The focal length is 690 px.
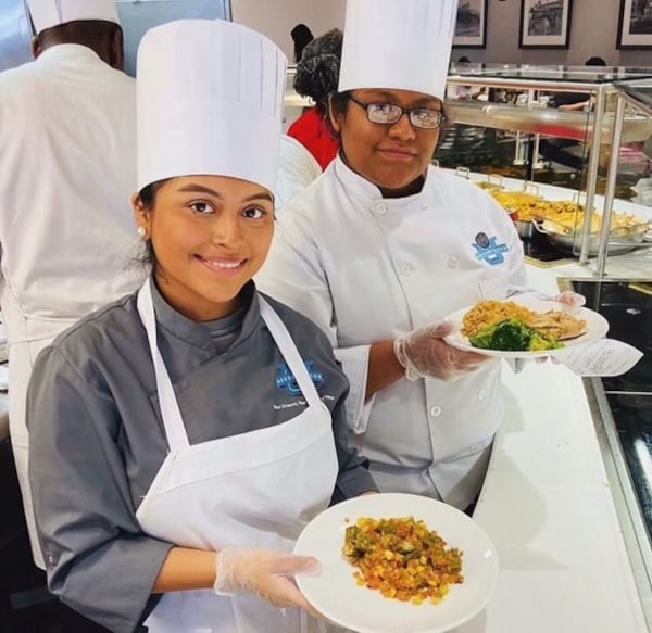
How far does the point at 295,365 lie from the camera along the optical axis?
1.01m

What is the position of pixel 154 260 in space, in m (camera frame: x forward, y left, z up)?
(0.97, 0.24, 0.08)

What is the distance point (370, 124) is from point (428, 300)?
33 cm

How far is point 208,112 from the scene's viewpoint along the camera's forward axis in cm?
95

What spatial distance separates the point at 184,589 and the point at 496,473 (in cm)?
62

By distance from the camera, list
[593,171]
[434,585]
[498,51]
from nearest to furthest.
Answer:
1. [434,585]
2. [593,171]
3. [498,51]

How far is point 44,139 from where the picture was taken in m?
1.38

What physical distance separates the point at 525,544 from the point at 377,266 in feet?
1.70

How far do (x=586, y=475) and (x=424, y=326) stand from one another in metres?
0.39

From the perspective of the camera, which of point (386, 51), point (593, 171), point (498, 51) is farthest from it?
point (498, 51)

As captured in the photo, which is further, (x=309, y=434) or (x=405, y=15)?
(x=405, y=15)

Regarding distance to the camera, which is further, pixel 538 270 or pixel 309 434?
pixel 538 270

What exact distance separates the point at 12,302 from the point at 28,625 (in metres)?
1.00

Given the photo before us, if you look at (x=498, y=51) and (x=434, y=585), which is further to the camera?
(x=498, y=51)

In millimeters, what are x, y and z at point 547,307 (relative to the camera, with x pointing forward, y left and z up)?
(1354, -432, 17)

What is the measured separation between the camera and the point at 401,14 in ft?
4.10

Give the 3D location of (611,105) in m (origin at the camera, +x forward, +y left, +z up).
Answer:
(2.03, -0.83, 0.62)

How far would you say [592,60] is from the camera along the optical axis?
556 centimetres

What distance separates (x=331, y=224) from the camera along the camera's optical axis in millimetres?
1233

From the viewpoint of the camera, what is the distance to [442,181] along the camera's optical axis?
1359 millimetres

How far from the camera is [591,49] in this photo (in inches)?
246

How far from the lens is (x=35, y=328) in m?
1.49

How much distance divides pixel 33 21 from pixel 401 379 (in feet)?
4.17
